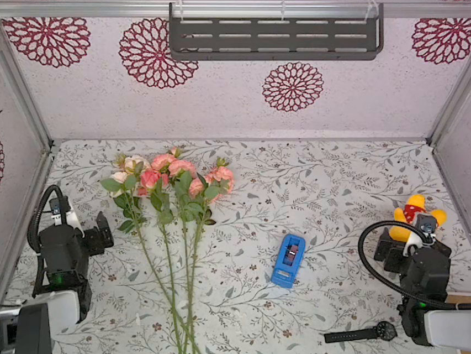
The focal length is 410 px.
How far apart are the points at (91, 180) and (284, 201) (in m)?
0.537
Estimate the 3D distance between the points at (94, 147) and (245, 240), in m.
0.547
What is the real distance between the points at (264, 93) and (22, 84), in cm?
65.6
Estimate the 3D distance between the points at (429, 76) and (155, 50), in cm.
73.8
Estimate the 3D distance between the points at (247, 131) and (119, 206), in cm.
45.9
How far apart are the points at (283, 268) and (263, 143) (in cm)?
43.1
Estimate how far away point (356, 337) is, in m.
0.871
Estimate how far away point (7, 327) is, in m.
0.499
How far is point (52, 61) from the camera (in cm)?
106.9
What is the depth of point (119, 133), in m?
1.257
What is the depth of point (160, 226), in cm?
101.9
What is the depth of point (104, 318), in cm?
89.9
